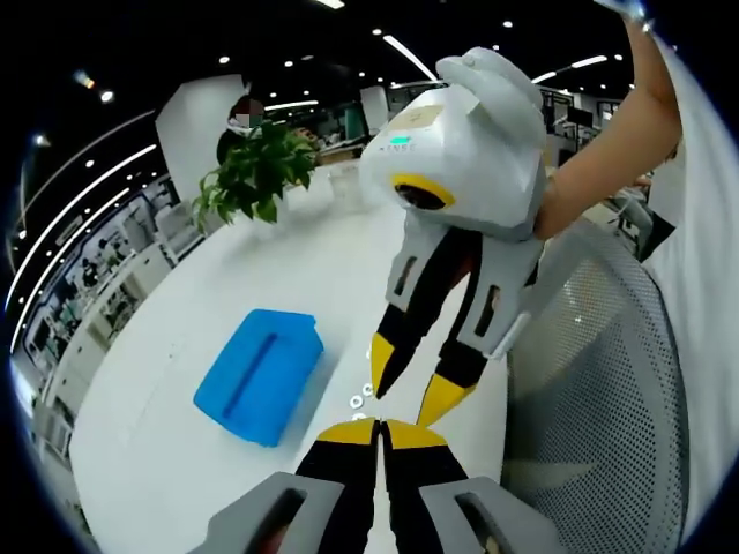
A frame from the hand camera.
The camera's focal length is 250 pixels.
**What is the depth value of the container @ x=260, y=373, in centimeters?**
29.8 centimeters

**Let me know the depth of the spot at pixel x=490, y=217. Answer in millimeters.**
89 millimeters

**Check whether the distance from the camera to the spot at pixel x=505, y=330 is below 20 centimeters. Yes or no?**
yes

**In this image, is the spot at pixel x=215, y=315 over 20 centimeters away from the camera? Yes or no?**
yes

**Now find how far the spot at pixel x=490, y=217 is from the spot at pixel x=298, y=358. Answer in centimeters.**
24.6 centimeters

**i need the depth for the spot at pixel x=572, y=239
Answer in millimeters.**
204 millimeters

